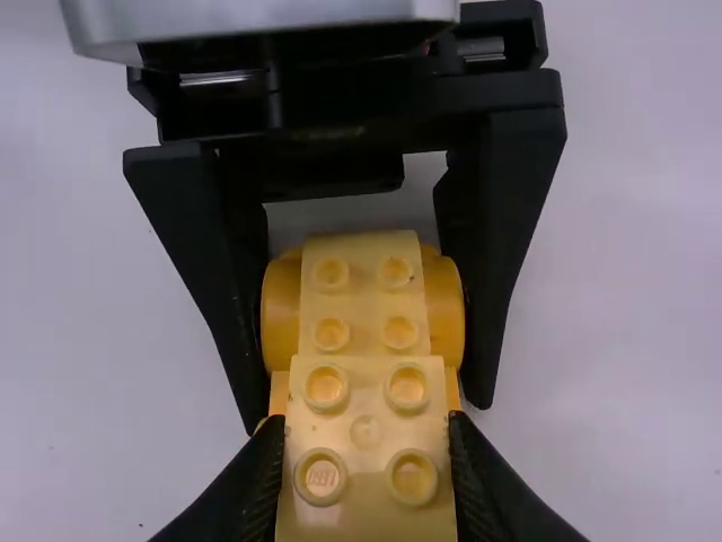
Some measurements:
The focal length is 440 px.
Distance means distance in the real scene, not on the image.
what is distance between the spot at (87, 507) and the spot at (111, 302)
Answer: The actual distance between the spot at (87, 507) and the spot at (111, 302) is close to 6.5 cm.
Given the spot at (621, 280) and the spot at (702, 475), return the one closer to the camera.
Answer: Comparing how far the spot at (621, 280) and the spot at (702, 475) are from the camera, the nearer is the spot at (702, 475).
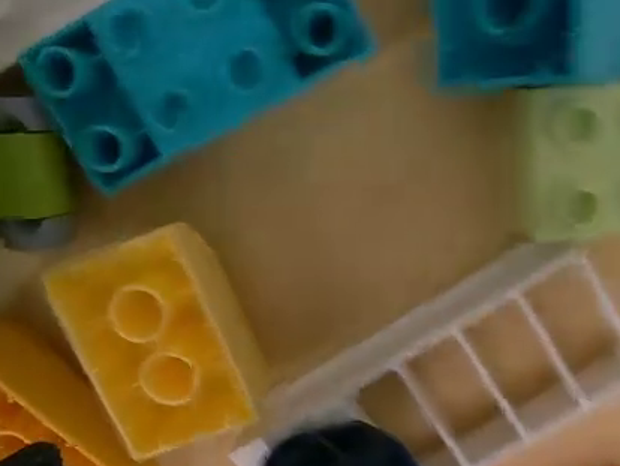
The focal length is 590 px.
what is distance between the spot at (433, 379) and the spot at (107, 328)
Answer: The actual distance between the spot at (433, 379) and the spot at (107, 328) is close to 8.2 cm.
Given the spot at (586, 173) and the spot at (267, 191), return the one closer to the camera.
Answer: Comparing how far the spot at (586, 173) and the spot at (267, 191) are from the camera, the nearer is the spot at (586, 173).
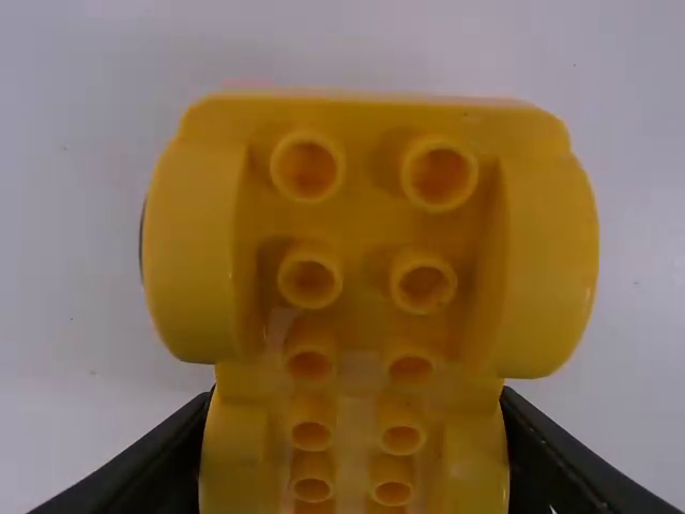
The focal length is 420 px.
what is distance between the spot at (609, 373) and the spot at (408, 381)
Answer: The actual distance between the spot at (609, 373) and the spot at (408, 381) is close to 9.0 cm.
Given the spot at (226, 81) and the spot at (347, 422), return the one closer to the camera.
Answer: Comparing how far the spot at (226, 81) and the spot at (347, 422) are from the camera, the nearer is the spot at (347, 422).
